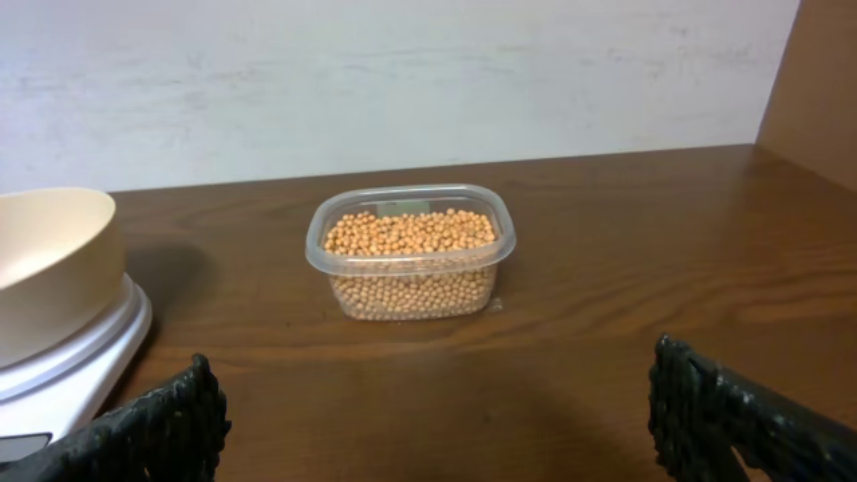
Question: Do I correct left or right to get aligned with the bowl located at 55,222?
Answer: left

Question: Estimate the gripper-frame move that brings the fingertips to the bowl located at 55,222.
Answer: left: 304 millimetres, down: 64 millimetres and forward: 252 millimetres

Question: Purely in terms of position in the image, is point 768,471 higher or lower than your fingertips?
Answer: lower

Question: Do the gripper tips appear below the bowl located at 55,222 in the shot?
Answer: yes

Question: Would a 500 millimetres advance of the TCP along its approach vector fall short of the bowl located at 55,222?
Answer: no

